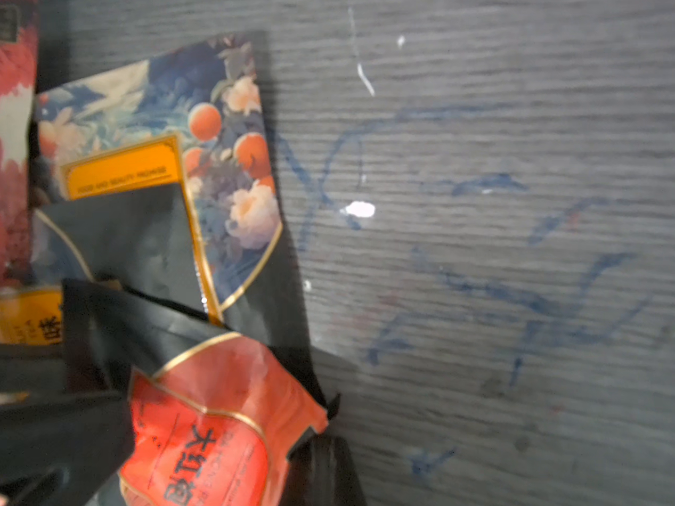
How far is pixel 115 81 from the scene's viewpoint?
0.319 ft

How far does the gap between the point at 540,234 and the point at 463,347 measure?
2.9 centimetres

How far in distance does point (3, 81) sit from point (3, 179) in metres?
0.024

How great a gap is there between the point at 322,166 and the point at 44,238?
7.4 cm

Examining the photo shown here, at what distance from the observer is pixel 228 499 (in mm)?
82

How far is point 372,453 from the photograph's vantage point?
93 mm

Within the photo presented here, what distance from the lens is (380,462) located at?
9.3 centimetres

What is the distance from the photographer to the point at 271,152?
0.306 feet

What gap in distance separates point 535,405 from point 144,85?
0.123m

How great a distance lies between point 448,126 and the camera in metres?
0.082

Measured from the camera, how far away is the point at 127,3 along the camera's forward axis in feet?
0.329

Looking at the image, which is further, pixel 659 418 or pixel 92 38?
pixel 92 38

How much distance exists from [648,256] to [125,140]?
0.405 ft

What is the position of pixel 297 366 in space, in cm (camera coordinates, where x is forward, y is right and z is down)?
(9.3, -1.0, 2.7)

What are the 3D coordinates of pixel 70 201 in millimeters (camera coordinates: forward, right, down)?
(91, -69, -13)

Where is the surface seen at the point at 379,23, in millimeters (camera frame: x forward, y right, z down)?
(84, 10, -50)

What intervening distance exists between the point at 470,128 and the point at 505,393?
0.188ft

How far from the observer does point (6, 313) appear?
9.6 cm

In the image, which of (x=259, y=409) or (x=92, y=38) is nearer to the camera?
(x=259, y=409)

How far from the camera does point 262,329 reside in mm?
87

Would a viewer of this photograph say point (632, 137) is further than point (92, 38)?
No
